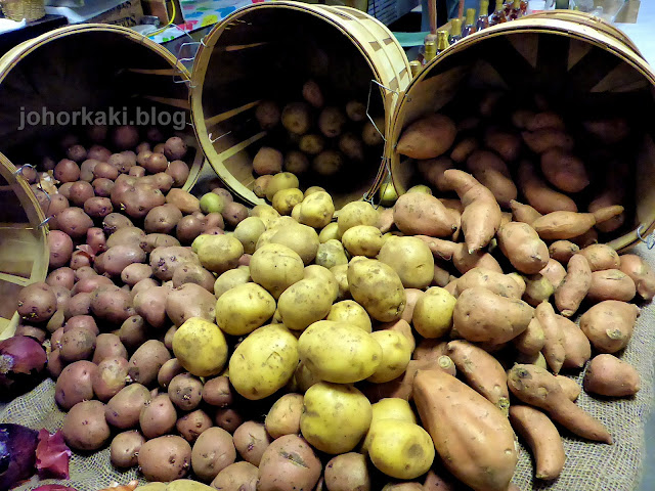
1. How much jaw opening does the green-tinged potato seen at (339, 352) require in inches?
Around 2.5 inches
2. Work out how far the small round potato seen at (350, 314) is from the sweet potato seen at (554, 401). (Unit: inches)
Around 10.0 inches
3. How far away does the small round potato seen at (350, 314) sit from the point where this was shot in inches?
Around 27.9 inches
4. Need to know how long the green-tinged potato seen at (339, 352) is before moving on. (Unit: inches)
Around 3.6 inches
